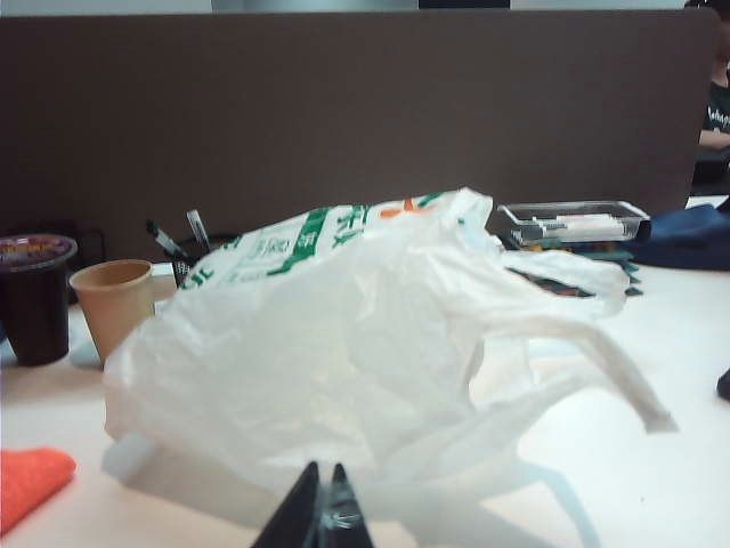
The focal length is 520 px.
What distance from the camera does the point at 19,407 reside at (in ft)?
1.510

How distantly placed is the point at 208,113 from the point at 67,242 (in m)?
0.256

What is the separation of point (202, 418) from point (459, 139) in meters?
0.576

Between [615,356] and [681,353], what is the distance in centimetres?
33.3

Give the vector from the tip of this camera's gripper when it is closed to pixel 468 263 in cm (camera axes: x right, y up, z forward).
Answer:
(6.0, 4.5, 18.3)

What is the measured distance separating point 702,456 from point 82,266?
73.6 cm

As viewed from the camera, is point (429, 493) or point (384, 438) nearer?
point (384, 438)

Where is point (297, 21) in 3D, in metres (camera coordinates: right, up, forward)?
(-0.099, 0.326, 0.667)

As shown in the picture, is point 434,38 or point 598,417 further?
point 434,38

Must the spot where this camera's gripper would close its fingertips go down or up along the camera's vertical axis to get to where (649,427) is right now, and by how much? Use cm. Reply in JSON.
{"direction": "down", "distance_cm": 3.3}

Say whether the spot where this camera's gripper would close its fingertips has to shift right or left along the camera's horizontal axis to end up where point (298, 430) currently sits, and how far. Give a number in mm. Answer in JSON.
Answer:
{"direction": "left", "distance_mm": 37}

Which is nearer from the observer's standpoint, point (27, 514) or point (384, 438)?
point (384, 438)

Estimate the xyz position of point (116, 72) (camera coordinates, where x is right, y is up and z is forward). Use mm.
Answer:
(-321, 253, 649)

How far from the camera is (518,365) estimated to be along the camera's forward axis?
18.68 inches

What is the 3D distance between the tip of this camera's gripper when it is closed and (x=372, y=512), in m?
0.269

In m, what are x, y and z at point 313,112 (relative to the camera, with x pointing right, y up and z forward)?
(-0.084, 0.223, 0.709)

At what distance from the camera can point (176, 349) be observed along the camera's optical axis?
32.6 cm

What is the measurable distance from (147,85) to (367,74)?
28.4 cm

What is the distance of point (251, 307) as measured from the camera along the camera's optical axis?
0.322 metres

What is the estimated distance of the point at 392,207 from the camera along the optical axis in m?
0.387

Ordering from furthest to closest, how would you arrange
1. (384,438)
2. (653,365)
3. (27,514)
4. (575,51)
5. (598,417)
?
1. (575,51)
2. (653,365)
3. (598,417)
4. (27,514)
5. (384,438)

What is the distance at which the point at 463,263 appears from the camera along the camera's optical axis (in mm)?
279

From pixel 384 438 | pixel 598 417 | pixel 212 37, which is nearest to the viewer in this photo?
pixel 384 438

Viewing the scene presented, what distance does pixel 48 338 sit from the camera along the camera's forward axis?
52.3 centimetres

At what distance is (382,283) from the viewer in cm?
30.8

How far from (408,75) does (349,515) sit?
27.92 inches

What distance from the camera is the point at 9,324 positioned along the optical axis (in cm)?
50.4
